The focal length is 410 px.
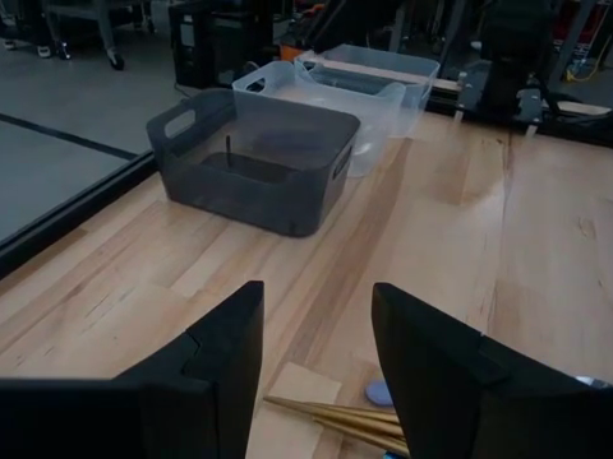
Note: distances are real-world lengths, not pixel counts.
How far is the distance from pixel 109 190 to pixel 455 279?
35.8 cm

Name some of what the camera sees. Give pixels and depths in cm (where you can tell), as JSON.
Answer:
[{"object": "dark bin", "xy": [257, 152], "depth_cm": 52.1}, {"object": "clear bin", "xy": [348, 77]}]

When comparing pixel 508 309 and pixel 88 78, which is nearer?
pixel 508 309

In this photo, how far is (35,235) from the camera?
0.362 metres

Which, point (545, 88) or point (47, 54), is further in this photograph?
point (47, 54)

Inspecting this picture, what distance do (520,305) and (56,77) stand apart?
3.672 metres

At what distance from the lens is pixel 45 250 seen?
0.368 metres

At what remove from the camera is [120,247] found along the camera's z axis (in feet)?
1.237

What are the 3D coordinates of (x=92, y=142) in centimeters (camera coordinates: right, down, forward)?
(-122.3, -49.9, 229.3)

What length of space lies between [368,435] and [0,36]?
4.593 m

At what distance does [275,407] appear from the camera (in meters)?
0.269

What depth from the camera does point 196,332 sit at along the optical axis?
0.243ft

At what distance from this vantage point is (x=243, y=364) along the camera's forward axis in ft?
0.250

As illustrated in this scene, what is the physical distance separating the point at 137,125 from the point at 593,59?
3692mm

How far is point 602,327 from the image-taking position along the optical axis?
1.135ft

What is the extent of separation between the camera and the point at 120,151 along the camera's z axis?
2.233 metres

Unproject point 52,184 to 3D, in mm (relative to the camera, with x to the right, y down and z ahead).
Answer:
(-1233, -220, 1938)

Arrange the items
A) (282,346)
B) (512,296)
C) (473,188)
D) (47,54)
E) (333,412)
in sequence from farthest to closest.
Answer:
1. (47,54)
2. (473,188)
3. (512,296)
4. (282,346)
5. (333,412)
